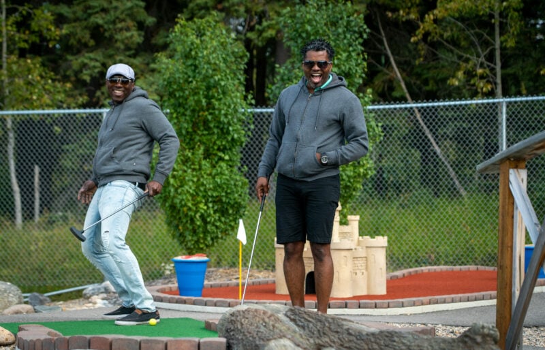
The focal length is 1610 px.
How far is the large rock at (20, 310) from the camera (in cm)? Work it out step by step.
Opposite edges: (2, 311), (34, 309)
Actual size ≈ 30.0 cm
Size in pixels = √((34 - 2)² + (311 - 309)²) = 32 px
Depth = focal length · actual size / size in pixels = 1610 · 30.0 / 32 = 1509.4 cm
